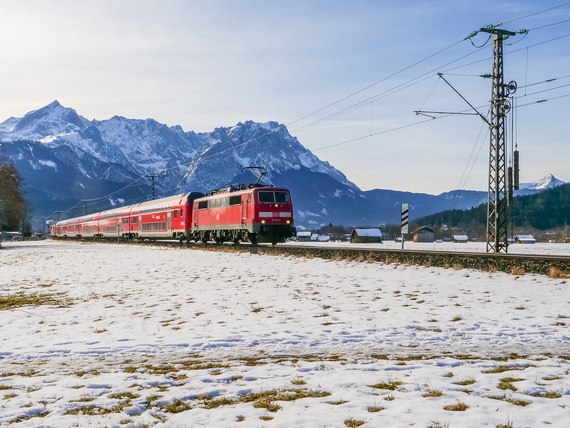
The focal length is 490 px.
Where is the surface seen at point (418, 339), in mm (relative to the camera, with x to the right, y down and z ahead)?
(2412, 2264, 8884)

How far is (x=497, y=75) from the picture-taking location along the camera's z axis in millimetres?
25475

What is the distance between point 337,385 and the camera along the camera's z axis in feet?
20.2

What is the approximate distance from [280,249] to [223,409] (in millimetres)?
23652

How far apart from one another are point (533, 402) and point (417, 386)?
1274 mm

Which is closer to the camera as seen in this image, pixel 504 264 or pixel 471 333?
pixel 471 333

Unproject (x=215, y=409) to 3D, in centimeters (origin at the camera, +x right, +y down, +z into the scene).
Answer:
(-78, 219, 550)

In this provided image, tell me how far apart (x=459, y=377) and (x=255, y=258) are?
65.5ft

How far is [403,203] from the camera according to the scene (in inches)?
1035

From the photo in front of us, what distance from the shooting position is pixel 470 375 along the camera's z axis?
6.33 m

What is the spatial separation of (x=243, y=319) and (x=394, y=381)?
5.32m

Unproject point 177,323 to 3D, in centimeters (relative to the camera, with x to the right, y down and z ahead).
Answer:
(-238, 241, 1084)

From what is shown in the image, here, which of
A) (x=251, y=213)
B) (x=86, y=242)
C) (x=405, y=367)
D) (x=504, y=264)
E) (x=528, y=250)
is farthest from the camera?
(x=86, y=242)

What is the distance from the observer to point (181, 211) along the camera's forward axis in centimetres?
4612

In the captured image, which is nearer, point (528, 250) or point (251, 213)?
point (251, 213)

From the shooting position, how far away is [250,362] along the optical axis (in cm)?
761

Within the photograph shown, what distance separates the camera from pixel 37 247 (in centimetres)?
5414

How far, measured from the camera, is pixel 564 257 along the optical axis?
1624 cm

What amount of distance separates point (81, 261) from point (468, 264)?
2196 cm

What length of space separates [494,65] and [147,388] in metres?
25.2

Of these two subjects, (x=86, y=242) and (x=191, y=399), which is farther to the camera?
(x=86, y=242)

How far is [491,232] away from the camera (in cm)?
2622

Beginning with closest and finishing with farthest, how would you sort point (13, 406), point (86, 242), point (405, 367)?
1. point (13, 406)
2. point (405, 367)
3. point (86, 242)
